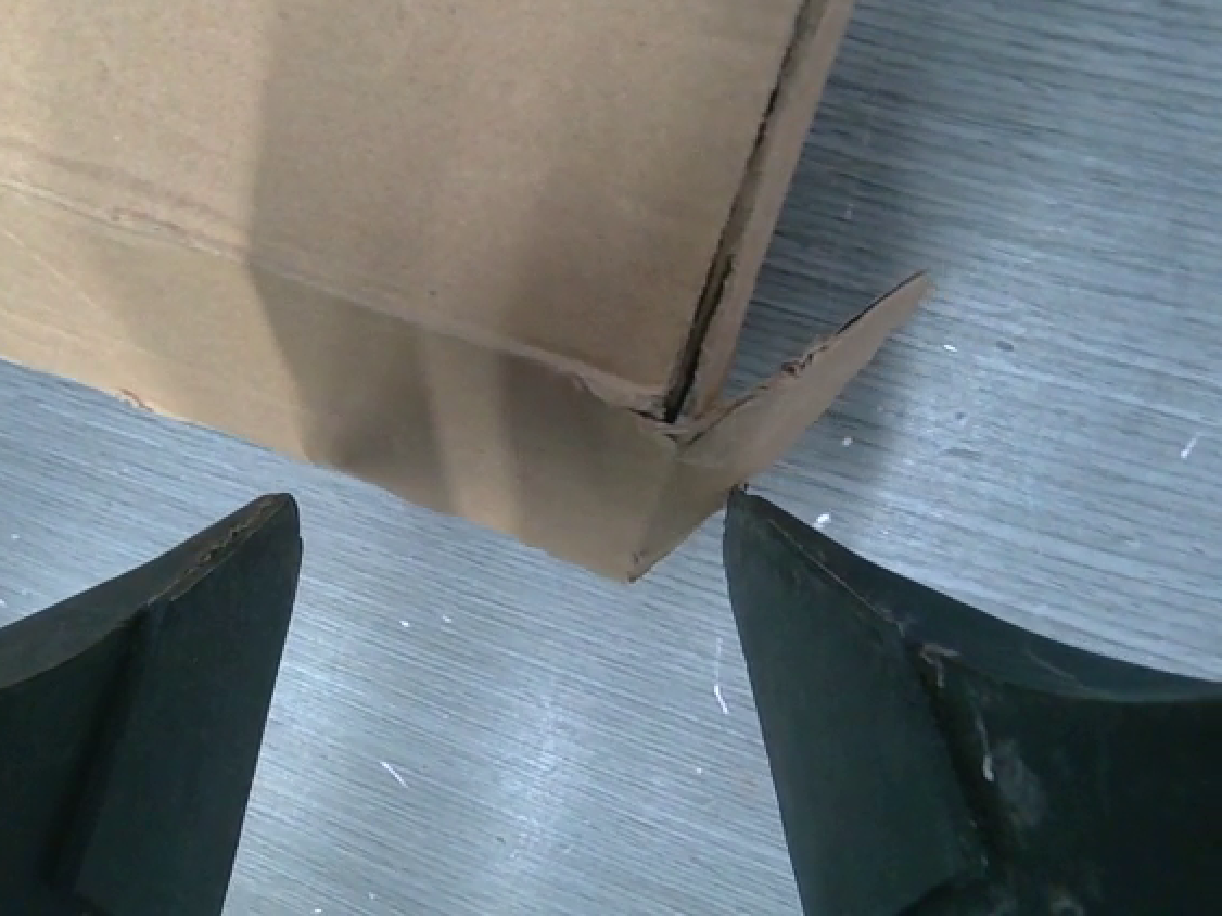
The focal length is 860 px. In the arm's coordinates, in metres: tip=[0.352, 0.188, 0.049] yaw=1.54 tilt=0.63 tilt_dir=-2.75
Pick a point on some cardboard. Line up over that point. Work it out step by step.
Cardboard: at (385, 176)
Where the gripper would land: (554, 438)
Gap right in the image ≈ -0.004 m
Gap up in the image ≈ 0.058 m
Image right, in the arm's axes = (cos(yaw), sin(yaw)) = (cos(1.54), sin(1.54)) = (0.031, 1.000)
Image up, in the arm's axes = (-sin(yaw), cos(yaw)) = (-1.000, 0.031)
Move = gap right × image right + gap up × image up = -0.004 × (0.031, 1.000) + 0.058 × (-1.000, 0.031) = (-0.058, -0.002) m
Target = tip + move = (0.352, 0.188) + (-0.058, -0.002) = (0.294, 0.186) m
Length of the move = √((-0.058)² + (-0.002)²) = 0.058 m
Already lined up (within 0.02 m)? 0.058 ≥ 0.02, so no
